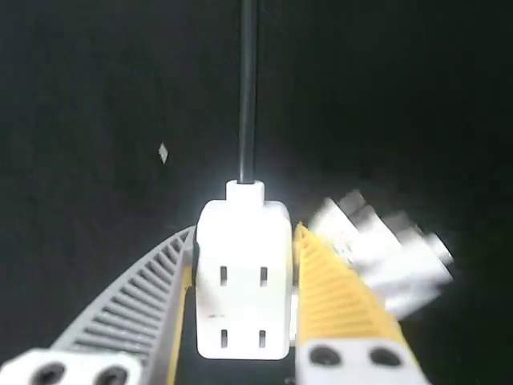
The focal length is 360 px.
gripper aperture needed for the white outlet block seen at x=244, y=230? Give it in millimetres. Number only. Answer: 31
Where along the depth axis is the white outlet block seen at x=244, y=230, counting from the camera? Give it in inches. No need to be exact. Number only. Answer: 5
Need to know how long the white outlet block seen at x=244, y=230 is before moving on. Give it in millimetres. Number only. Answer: 60
